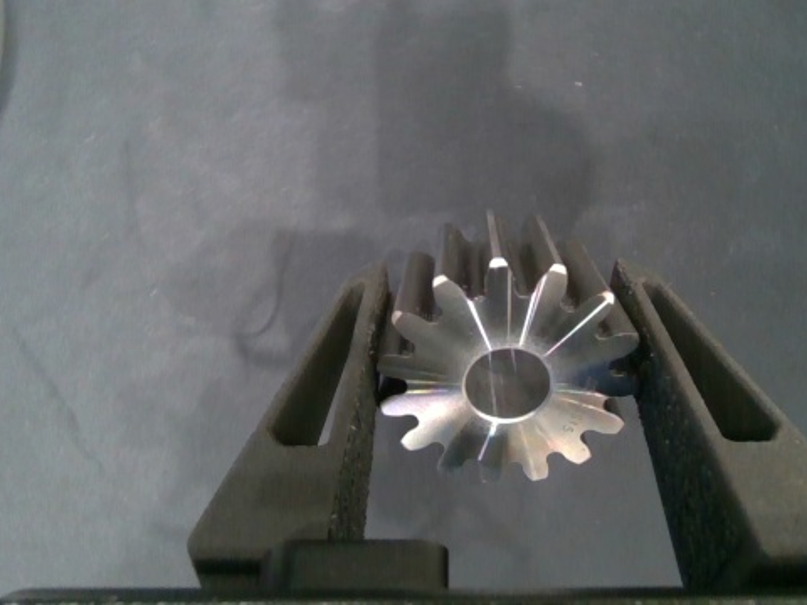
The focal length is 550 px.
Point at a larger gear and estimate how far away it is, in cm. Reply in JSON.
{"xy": [513, 325], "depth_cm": 9.6}
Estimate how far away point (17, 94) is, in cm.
14.7
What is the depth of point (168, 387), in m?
0.189
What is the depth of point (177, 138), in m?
0.154
